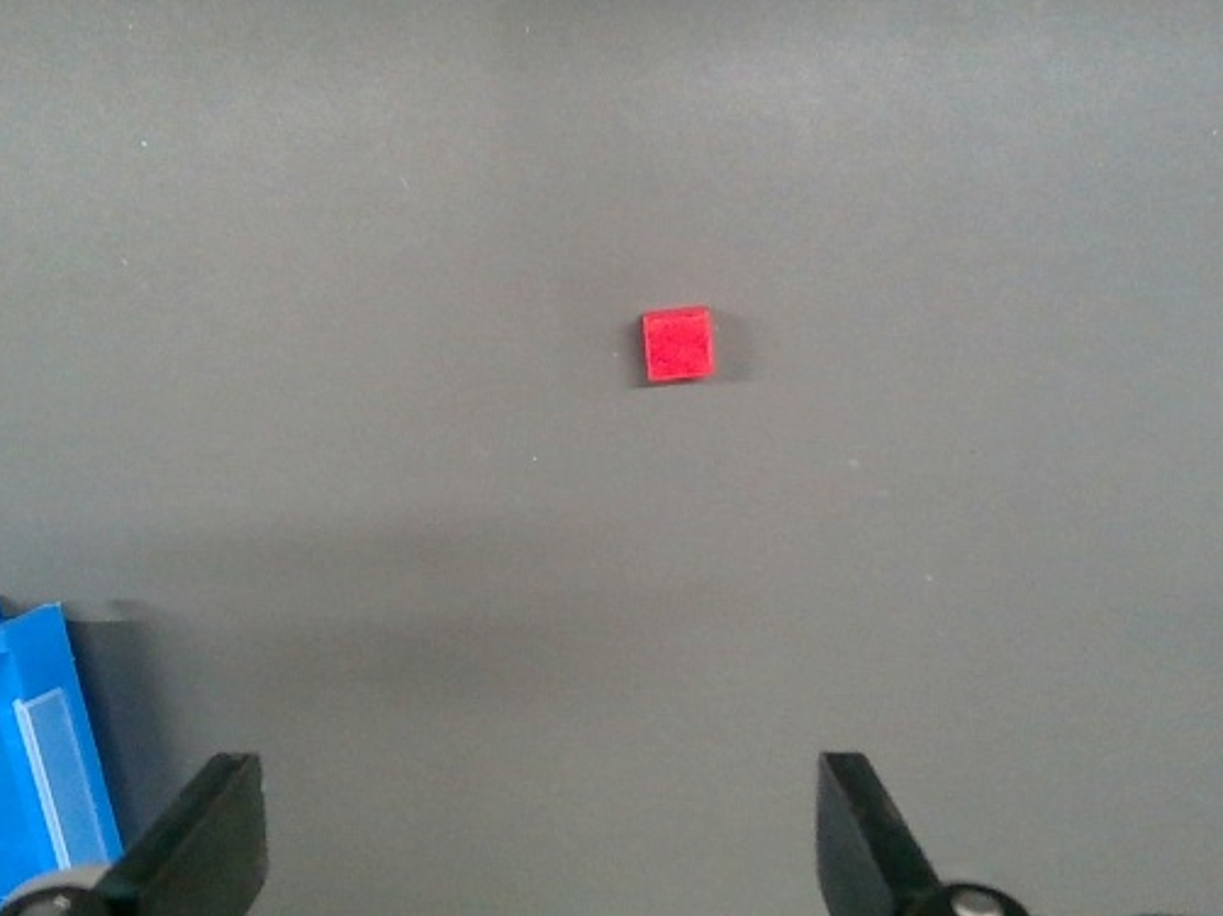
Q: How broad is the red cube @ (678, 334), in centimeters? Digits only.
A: 4
